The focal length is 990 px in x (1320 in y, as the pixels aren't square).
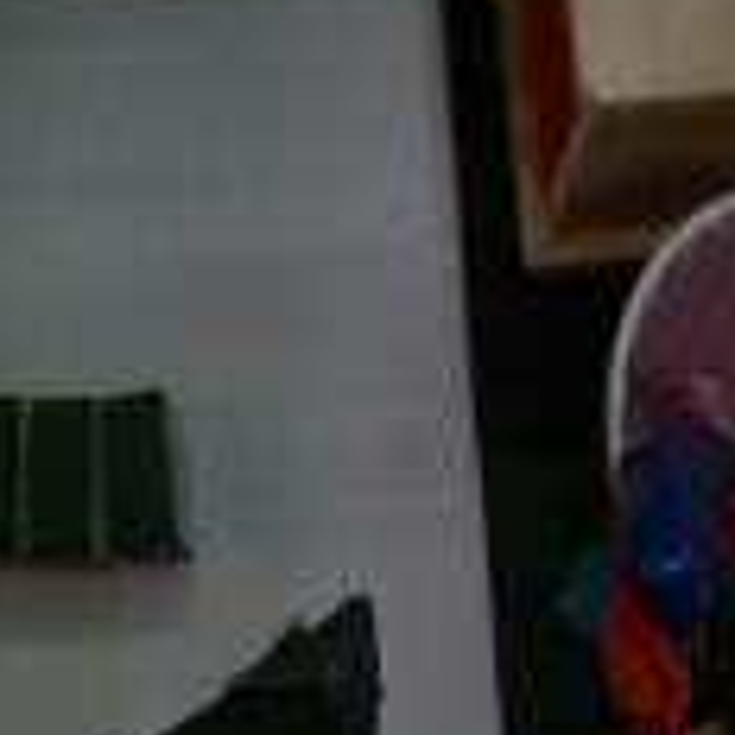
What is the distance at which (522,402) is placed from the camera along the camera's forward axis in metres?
0.371

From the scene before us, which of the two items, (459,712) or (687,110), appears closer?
(687,110)

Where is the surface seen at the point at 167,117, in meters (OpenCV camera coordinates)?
(-0.073, -0.069, 0.391)

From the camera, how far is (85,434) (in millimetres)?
332

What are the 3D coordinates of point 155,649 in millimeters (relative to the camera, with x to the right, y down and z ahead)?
(-74, 74, 353)

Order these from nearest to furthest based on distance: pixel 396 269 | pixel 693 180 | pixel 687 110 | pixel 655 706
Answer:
pixel 655 706, pixel 687 110, pixel 693 180, pixel 396 269

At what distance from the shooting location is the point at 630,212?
0.360 meters

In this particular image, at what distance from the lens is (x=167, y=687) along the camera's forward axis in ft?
1.148

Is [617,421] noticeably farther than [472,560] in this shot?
No

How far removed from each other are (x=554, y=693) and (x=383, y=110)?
7.00 inches

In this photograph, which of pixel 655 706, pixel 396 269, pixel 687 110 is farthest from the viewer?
pixel 396 269

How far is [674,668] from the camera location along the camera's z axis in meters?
0.209

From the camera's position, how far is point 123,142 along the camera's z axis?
0.389 meters

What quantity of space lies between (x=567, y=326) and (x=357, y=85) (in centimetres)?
10.6

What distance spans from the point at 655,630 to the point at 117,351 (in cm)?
22.7

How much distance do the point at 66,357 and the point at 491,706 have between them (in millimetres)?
179

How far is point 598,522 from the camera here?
1.189 ft

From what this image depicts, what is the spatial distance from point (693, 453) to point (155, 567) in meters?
0.189

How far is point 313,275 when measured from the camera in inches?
14.94

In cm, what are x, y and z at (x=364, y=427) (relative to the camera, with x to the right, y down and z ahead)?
(-0.1, 1.7, 36.8)

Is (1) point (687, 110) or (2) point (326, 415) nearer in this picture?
(1) point (687, 110)

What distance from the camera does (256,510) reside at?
36.2 cm

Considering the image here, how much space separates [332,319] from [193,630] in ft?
0.322
